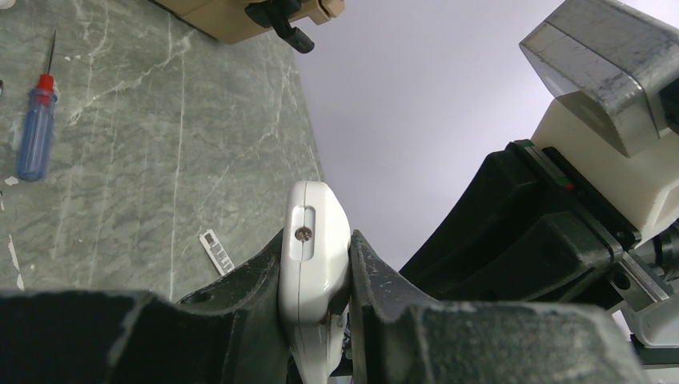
From the viewpoint of this photo, the surface at <400, 298> is 0.078 m away.
The surface at <447, 110> lies at roughly 0.729 m from the camera.
Checking the surface at <516, 330> against the surface at <620, 135>, the one with less depth is the surface at <516, 330>.
The range from the camera to the surface at <126, 116> is 0.335 m.
The surface at <411, 156> sits 0.761 m from the camera.
